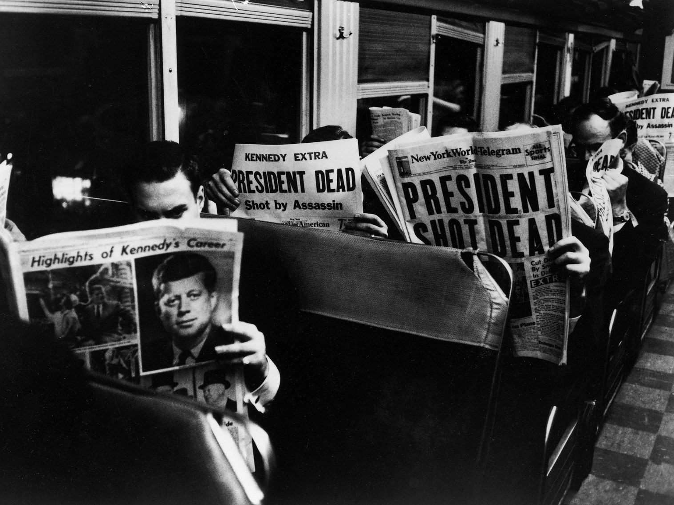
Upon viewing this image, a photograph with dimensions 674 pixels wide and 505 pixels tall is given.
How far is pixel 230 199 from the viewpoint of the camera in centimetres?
211

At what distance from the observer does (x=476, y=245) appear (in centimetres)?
165

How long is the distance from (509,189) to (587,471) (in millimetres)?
1631

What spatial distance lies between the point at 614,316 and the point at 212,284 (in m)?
1.78

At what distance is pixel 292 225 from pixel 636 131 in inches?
90.2

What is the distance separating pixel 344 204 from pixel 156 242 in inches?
33.2

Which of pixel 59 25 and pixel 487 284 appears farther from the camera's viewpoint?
pixel 59 25

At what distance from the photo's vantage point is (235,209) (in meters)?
2.15

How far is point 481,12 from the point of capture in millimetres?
5054

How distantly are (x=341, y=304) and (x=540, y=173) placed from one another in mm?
576

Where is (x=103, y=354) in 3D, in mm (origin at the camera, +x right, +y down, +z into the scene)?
(-435, 190, 1207)

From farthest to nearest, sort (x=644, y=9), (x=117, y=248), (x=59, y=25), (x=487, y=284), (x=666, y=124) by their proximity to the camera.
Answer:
1. (x=644, y=9)
2. (x=666, y=124)
3. (x=59, y=25)
4. (x=487, y=284)
5. (x=117, y=248)

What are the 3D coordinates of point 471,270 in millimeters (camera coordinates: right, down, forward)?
(293, 40, 1425)

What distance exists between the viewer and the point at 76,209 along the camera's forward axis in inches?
88.4

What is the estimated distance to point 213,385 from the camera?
1.32 meters

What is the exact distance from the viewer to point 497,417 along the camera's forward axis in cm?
182

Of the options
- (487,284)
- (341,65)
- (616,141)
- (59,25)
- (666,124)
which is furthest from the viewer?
(666,124)

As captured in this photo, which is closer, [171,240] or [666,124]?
[171,240]

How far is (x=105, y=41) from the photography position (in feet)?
7.34

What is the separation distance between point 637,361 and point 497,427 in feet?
9.10

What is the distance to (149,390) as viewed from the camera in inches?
39.5

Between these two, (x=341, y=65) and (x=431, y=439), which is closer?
(x=431, y=439)

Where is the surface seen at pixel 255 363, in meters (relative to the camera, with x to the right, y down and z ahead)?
(-0.18, 0.25, 1.44)
